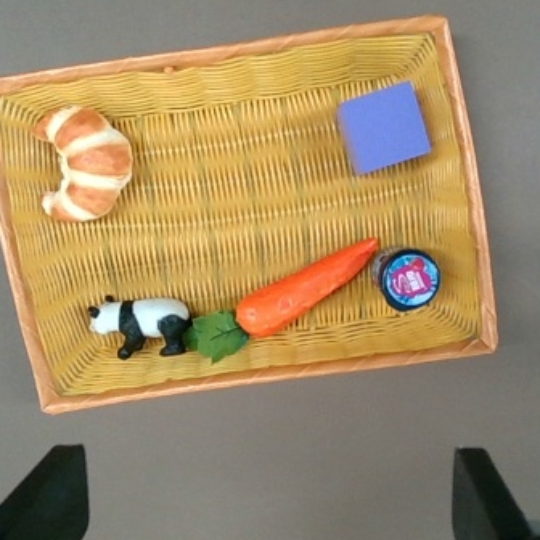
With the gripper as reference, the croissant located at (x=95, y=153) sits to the left.
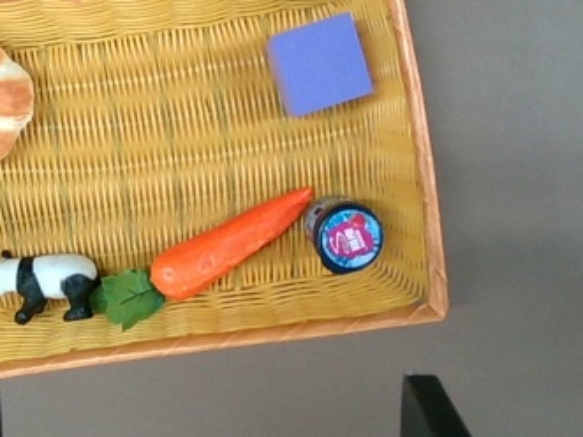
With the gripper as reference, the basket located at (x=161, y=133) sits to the left.
